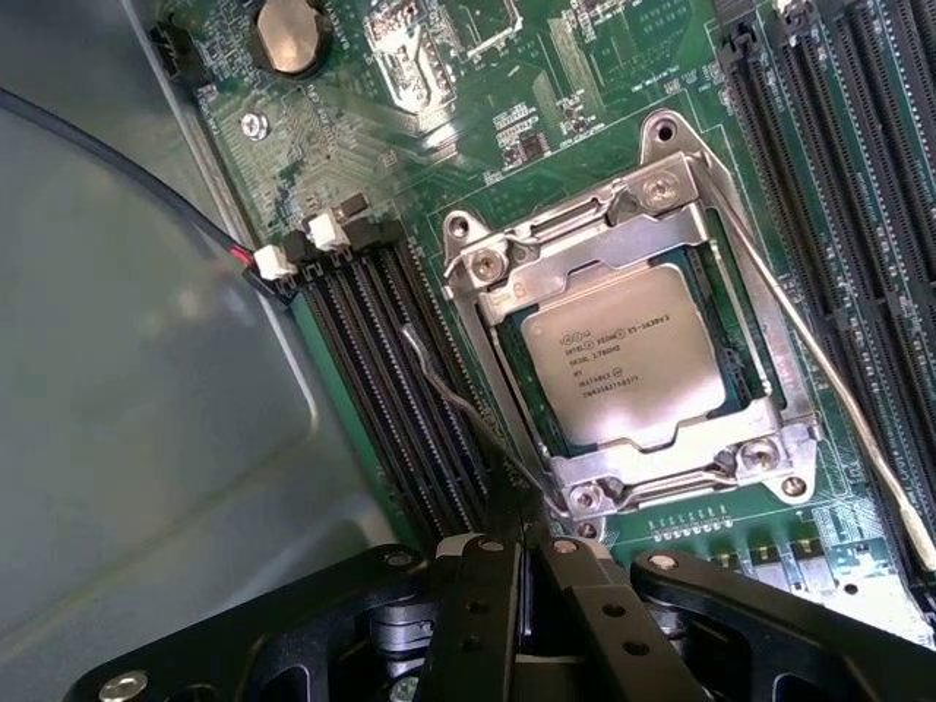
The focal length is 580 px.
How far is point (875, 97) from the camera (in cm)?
11.9
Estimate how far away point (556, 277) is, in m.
0.147
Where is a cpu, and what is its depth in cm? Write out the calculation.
Location: (629, 359)
Edges: (547, 399), (707, 330)
Size in pixels = √((707 - 547)² + (399 - 330)²) = 174 px
Real size ≈ 4.4 cm
Distance = focal length × real size / size in pixels = 580 × 4.4 / 174 = 14.7 cm
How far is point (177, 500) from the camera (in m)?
0.132
